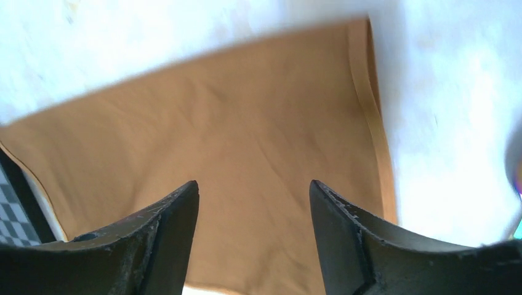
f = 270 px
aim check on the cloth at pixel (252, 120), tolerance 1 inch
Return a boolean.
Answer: True
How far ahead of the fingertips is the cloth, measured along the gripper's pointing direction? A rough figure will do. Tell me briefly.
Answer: Approx. 3 inches.
